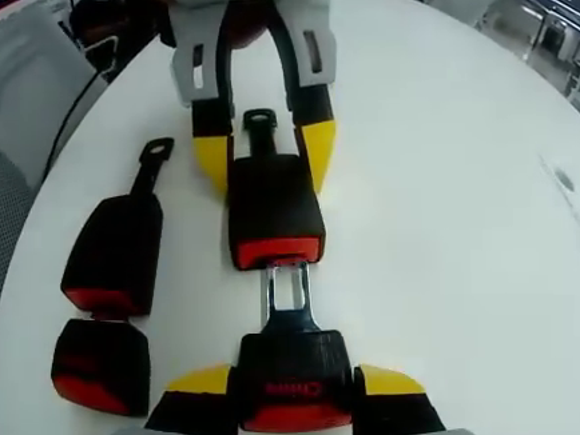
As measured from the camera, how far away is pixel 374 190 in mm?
206

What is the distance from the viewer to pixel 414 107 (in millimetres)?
284

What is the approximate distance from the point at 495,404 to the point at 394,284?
107 millimetres

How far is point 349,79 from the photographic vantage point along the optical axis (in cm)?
31.0

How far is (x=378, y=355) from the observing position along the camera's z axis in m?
0.132

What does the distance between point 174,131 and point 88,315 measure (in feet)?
0.572

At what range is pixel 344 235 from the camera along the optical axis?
180mm

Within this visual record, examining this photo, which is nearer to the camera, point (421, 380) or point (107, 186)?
point (421, 380)

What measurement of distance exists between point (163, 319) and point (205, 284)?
3.2cm

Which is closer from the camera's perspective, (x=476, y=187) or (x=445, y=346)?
(x=445, y=346)

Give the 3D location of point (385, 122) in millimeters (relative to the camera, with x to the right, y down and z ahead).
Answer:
(94, -96, 259)

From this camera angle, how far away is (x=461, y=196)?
8.26 inches

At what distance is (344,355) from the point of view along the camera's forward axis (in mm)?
114

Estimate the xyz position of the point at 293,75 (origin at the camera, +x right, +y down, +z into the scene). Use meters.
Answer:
(0.002, -0.082, 0.147)

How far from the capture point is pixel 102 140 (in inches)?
9.38

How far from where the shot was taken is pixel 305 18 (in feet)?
0.422

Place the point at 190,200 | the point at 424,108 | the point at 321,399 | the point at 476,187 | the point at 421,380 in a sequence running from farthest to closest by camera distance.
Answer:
the point at 424,108
the point at 476,187
the point at 190,200
the point at 421,380
the point at 321,399

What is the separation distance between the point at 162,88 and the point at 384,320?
0.337 metres

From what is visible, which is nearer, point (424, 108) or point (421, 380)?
point (421, 380)

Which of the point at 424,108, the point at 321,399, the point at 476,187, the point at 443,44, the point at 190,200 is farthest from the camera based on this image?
the point at 443,44

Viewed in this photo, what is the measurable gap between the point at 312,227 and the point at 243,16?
0.135 m

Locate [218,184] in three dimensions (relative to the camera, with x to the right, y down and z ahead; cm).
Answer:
(-4.3, -2.1, 16.9)

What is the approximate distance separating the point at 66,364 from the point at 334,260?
16.0 centimetres
